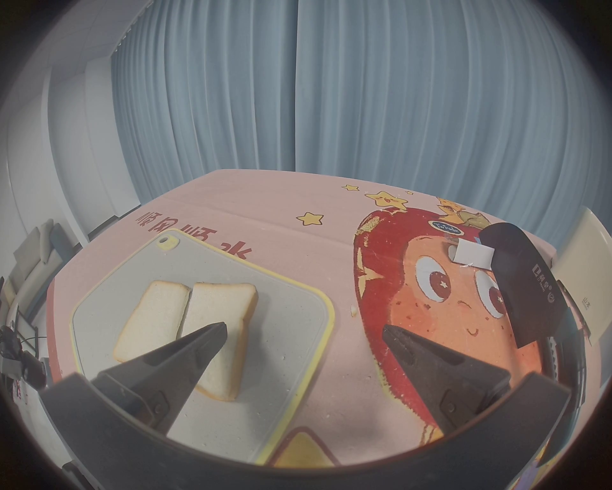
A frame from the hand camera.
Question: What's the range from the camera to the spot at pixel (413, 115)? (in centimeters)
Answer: 54.7 centimetres

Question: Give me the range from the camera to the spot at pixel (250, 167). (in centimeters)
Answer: 102.2 centimetres

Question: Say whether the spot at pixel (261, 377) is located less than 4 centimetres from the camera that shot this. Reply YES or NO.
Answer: NO

